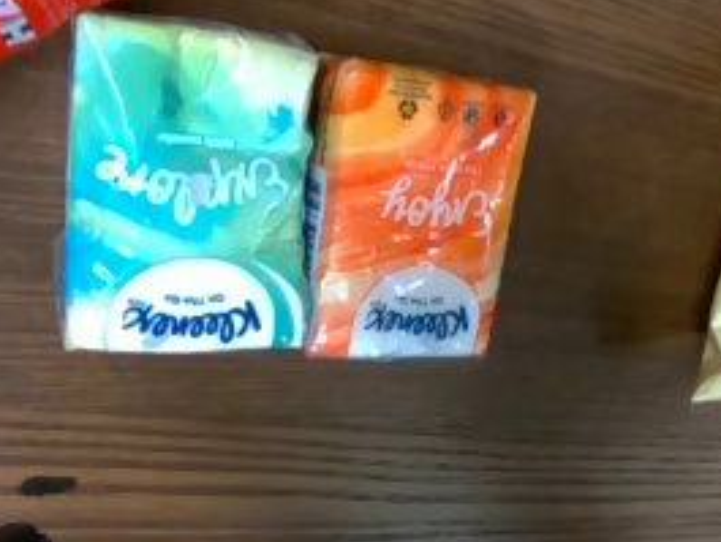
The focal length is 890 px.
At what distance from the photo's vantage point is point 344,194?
0.698 feet

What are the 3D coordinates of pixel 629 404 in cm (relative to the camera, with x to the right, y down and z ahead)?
(9.6, 4.8, 30.6)

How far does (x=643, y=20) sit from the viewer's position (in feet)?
0.843

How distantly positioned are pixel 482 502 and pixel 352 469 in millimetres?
52

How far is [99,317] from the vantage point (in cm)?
19.7

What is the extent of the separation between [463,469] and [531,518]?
0.128 feet

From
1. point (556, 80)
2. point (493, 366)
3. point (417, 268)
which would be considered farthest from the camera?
point (493, 366)

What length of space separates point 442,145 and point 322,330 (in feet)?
0.178

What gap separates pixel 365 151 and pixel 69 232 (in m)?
0.067

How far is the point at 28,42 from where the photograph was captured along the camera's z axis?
18.1 centimetres

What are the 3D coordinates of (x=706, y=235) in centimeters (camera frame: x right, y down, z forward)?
(12.0, -1.2, 29.3)

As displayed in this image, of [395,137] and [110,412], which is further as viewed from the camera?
[110,412]

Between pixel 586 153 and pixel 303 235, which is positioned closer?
pixel 303 235

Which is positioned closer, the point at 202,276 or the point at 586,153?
the point at 202,276

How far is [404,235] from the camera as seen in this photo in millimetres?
221

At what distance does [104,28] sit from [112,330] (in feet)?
0.208

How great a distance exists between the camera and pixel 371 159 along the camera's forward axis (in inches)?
8.37

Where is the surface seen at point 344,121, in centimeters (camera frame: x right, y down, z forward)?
(-0.3, -3.5, 20.8)

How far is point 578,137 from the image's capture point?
262 mm

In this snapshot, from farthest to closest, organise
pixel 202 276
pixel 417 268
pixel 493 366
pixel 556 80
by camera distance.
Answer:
pixel 493 366 → pixel 556 80 → pixel 417 268 → pixel 202 276

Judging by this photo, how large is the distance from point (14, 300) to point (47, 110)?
4.6 centimetres

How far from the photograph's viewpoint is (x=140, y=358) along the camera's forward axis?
24.0 centimetres

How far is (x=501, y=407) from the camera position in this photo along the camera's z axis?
28.5 cm
